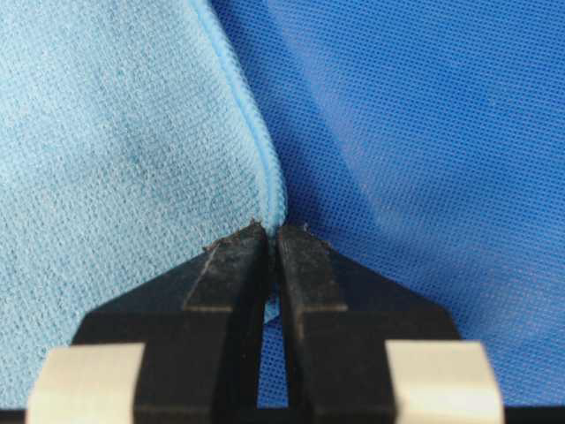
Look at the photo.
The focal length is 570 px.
> If I'm looking through this camera, how far away is the spot at pixel (89, 23), in millimeters? Tell me briefly.
The estimated depth of the spot at pixel (89, 23) from the camera is 169 mm.
> please estimate depth for the spot at pixel (58, 170)
In millimeters, please. Tell me briefly.
The depth of the spot at pixel (58, 170) is 166 mm.
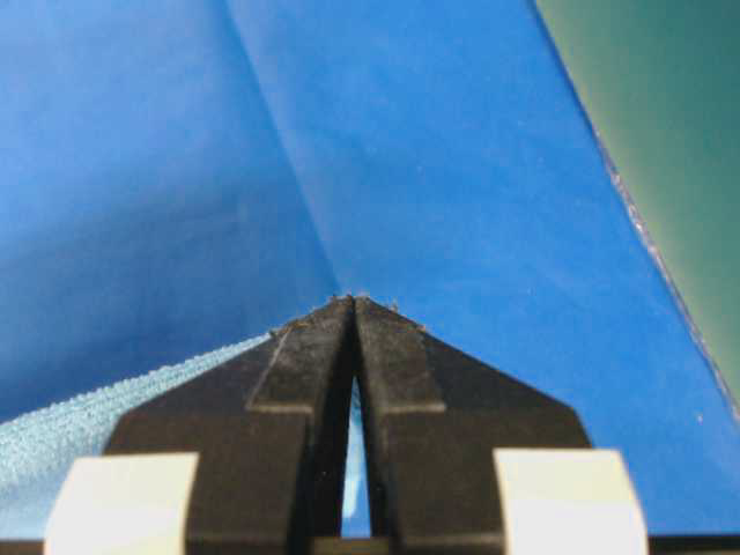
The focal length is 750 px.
> If I'm looking through this camera, how far away is the spot at pixel (167, 306), in millimeters? Tell me briefly.
The estimated depth of the spot at pixel (167, 306) from the camera is 335 mm.
> please estimate depth for the spot at pixel (702, 75)
In millimeters, please. Tell me briefly.
The depth of the spot at pixel (702, 75) is 458 mm.
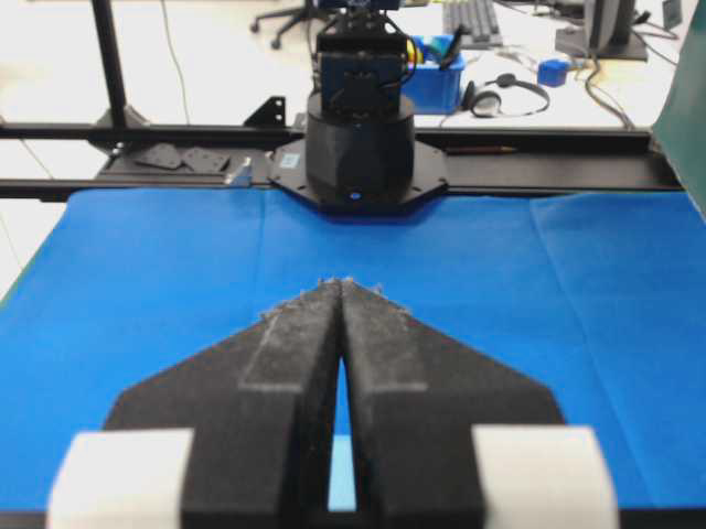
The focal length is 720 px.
> If I'm looking through this camera, how far away is the spot at pixel (642, 402), in millimeters? Tell me briefly.
The estimated depth of the spot at pixel (642, 402) from the camera is 469 mm.
> please estimate depth for the spot at pixel (560, 171)
In millimeters, please. Tell me briefly.
The depth of the spot at pixel (560, 171) is 723 mm.
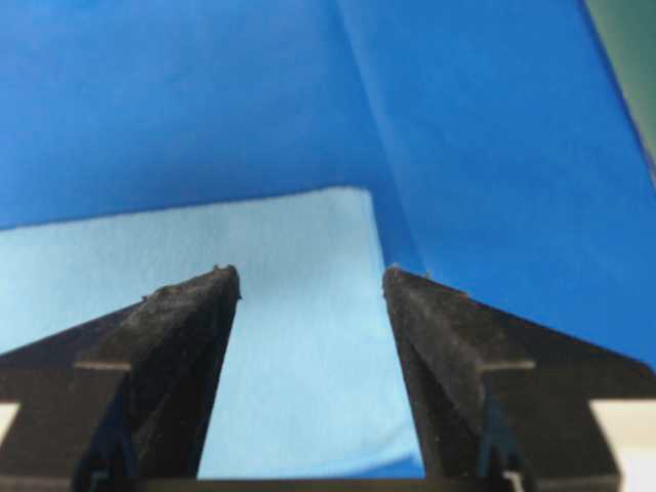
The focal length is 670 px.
> If I'm looking through this camera, how far away is the spot at pixel (83, 93), in millimeters? Tell me briefly.
The estimated depth of the spot at pixel (83, 93) from the camera is 372 mm.
> please estimate depth for the spot at pixel (26, 63)
In millimeters, please. Tell me briefly.
The depth of the spot at pixel (26, 63) is 373 mm.
